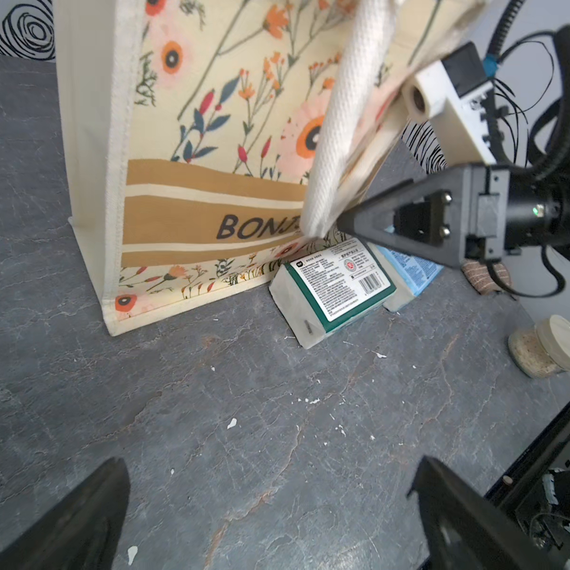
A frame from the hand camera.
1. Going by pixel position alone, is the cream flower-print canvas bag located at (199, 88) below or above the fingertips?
above
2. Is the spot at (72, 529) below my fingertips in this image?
yes
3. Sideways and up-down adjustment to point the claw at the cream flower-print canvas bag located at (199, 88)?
0.036m to the left, then 0.100m up
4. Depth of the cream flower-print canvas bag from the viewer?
0.156m
